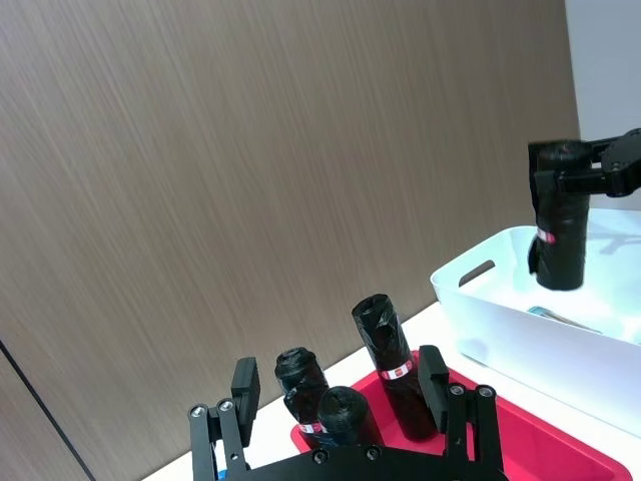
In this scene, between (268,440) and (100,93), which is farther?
(268,440)

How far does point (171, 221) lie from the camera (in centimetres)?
48.2

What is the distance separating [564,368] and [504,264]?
223mm

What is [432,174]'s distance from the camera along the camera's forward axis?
2.105 ft

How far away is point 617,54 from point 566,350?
58.2 cm

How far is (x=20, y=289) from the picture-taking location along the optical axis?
0.419 metres

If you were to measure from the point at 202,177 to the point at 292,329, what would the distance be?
245 millimetres

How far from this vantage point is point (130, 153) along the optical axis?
17.90 inches

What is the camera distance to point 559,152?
1.204 feet

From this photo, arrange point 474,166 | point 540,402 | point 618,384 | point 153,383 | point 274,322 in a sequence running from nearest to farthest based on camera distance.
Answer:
point 618,384 → point 540,402 → point 153,383 → point 274,322 → point 474,166

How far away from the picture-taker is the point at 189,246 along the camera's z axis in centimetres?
49.4

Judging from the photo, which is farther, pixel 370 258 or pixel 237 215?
pixel 370 258

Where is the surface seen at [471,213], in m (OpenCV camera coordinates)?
(0.261, -0.037, 0.689)

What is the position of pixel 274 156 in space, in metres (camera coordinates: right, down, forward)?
(-0.063, -0.105, 0.529)

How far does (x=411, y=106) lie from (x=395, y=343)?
0.377 meters

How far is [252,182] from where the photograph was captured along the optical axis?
520 mm

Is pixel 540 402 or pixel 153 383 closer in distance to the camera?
pixel 540 402

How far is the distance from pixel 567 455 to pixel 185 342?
1.370ft

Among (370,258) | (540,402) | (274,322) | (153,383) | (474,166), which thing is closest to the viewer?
(540,402)

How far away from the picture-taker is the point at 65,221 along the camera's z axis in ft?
1.420

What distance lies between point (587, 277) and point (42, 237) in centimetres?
66.9

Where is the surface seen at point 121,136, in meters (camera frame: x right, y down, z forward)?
(-0.229, -0.112, 0.449)

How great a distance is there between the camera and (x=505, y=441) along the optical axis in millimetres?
367
